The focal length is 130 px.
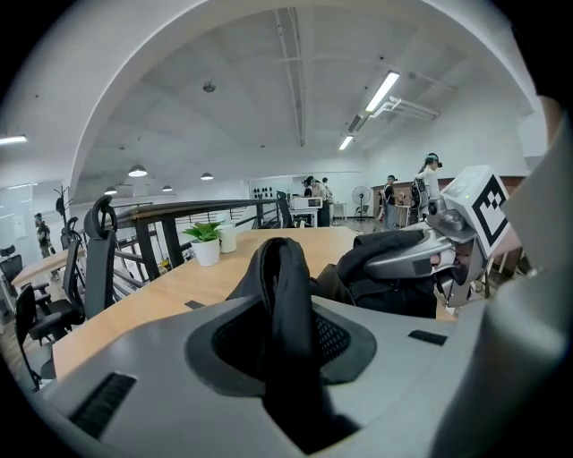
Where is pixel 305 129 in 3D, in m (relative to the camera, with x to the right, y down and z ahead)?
(0.732, -3.572, 4.166)

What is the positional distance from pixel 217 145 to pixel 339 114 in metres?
4.709

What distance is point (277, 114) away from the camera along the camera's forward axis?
3.410 meters

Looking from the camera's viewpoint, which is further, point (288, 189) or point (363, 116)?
point (288, 189)

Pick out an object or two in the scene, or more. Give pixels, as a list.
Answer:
- folded black shoulder strap (285, 291)

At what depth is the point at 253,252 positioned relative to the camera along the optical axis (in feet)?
2.024

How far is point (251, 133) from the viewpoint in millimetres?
4399

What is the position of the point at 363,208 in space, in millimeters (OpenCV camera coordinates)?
(3451, -876, 5409)

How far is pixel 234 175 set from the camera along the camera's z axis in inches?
222.40

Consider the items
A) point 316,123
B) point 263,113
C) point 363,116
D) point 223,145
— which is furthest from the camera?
point 223,145

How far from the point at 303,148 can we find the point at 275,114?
241.8 centimetres

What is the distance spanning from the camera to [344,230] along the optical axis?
895mm

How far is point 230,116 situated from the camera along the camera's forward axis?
10.473 ft

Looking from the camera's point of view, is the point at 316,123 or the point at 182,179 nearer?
the point at 316,123

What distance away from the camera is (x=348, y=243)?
0.631 metres

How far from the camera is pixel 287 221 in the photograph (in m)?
2.572

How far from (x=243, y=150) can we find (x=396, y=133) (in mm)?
5965

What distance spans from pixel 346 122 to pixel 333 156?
1881 mm
